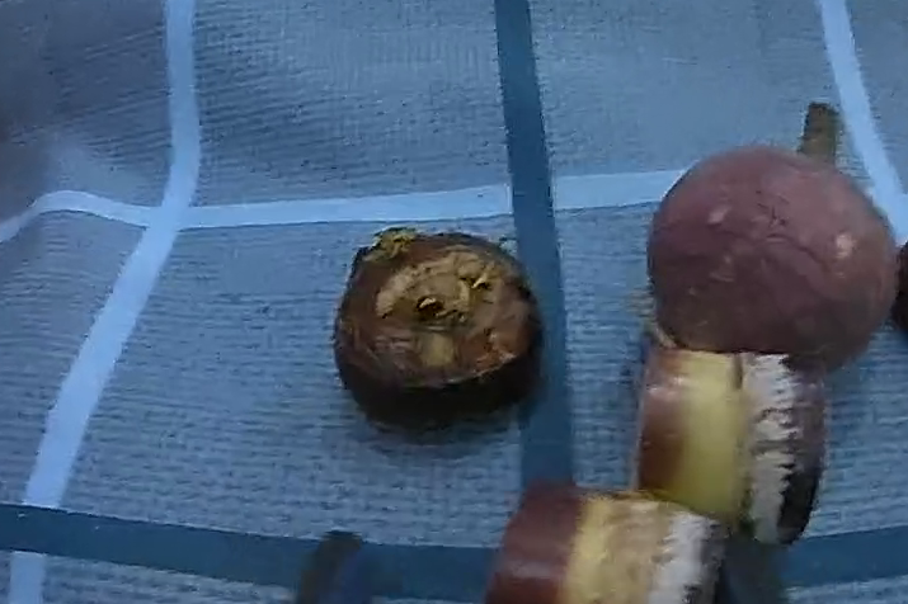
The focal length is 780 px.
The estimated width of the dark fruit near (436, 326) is 4.0 cm.
